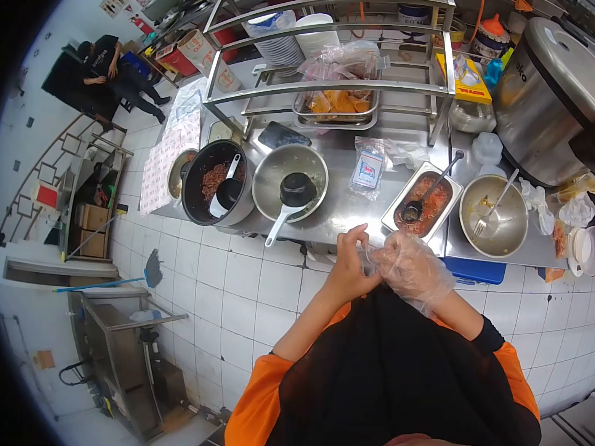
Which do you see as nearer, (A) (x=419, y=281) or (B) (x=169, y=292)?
(A) (x=419, y=281)

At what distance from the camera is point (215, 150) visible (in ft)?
2.407

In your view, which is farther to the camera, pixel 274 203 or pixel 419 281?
pixel 274 203

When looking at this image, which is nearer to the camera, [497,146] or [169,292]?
[497,146]

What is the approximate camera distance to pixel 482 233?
0.438 metres

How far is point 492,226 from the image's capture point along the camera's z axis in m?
0.429

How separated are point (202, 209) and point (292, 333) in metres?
0.453

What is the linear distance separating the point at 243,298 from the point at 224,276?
0.212 metres

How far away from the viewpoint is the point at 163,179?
835mm

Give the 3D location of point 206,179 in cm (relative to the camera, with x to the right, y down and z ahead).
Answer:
(-28.5, -12.9, 67.9)

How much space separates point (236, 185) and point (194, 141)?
0.337 m

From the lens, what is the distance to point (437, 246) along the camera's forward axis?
509 millimetres

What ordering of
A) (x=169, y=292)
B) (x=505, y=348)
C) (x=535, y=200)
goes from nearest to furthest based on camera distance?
(x=505, y=348)
(x=535, y=200)
(x=169, y=292)

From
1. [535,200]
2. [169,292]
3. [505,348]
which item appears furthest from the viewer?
[169,292]

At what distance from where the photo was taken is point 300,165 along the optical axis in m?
0.611

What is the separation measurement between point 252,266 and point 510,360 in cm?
153.8

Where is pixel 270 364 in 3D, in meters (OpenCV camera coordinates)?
(-0.058, 0.243, 0.353)

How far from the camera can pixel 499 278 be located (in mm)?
668

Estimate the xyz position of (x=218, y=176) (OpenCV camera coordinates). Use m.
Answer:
(-0.248, -0.139, 0.683)

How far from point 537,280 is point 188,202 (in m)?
1.843

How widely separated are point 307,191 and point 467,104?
20.54 inches

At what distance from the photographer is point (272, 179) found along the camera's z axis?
62.3cm

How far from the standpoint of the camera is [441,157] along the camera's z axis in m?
0.511
